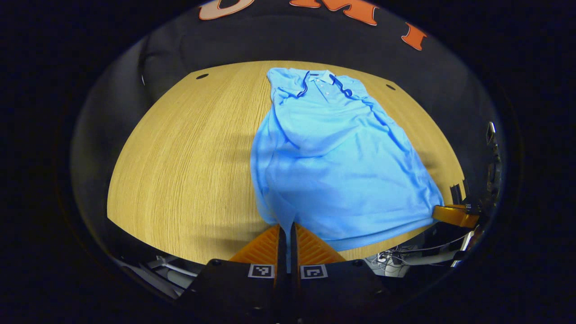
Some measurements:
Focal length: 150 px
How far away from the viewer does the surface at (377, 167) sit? 21.4 centimetres
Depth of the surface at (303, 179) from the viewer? 19.6 centimetres
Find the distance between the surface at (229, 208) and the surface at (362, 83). 56.0 centimetres
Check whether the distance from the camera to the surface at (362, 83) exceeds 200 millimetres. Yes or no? yes
